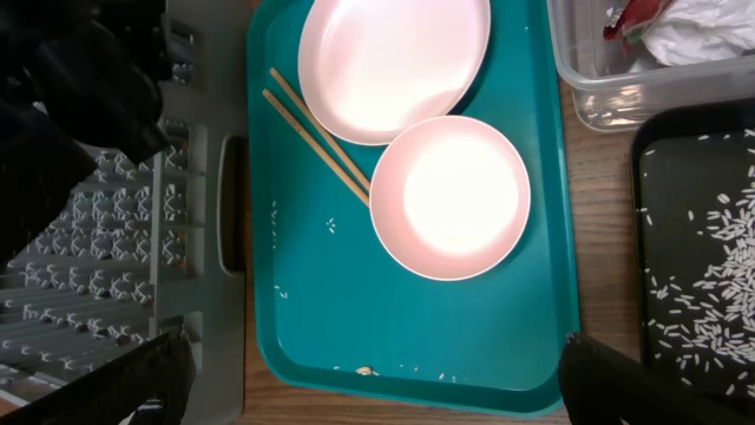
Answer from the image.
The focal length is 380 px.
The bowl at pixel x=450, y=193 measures 12.2 cm across.
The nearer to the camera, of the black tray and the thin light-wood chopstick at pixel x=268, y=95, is the black tray.
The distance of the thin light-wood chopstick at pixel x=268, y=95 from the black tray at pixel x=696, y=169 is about 38.2 cm.
